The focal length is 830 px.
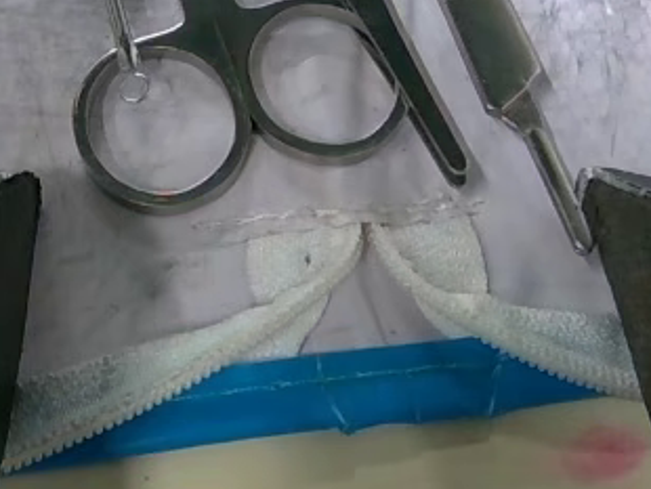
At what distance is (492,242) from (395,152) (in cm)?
1.6

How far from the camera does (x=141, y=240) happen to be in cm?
9.7

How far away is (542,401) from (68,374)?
51 mm

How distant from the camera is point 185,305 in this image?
0.094m

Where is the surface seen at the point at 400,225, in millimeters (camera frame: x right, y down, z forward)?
(9, -2, 100)

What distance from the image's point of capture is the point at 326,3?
11.4cm

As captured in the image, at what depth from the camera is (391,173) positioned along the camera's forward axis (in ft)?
0.338

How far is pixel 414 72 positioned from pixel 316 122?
0.052 feet

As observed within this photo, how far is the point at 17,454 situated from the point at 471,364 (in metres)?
0.049

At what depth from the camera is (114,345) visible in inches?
3.57

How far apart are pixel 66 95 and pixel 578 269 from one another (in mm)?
66

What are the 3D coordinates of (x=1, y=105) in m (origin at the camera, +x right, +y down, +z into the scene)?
(-0.042, -0.018, 0.101)

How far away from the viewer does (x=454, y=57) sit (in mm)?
113

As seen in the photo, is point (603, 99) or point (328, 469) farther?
point (603, 99)

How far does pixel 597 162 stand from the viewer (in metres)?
0.108

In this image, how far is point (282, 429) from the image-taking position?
9.0cm

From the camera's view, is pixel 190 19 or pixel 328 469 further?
pixel 190 19

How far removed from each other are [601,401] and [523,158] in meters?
0.030

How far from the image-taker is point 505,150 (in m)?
0.107

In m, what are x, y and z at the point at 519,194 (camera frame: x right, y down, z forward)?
(0.023, -0.006, 0.104)
